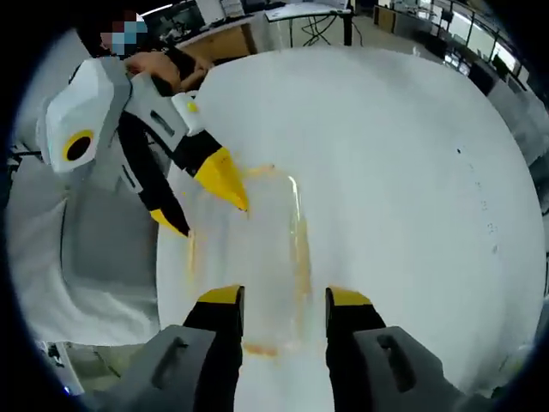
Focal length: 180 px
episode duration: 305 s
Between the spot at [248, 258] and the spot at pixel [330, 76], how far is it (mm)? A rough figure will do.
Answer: Roughly 425 mm
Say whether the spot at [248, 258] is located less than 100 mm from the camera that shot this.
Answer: No
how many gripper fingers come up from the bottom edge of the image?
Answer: Two gripper fingers come up from the bottom edge.
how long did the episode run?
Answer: The episode ran for 305 s.
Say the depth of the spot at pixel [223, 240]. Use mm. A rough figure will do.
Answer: Roughly 238 mm
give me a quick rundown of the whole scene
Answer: A wrist camera looks down on a white table with a rectangular outline of yellowish tape-like strips on it. A second robot gripper reaches in from the left, and the camera's own gripper fingers show at the bottom. Behind the table is a room with desks, cables and a person whose face is pixelated.
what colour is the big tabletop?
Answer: White
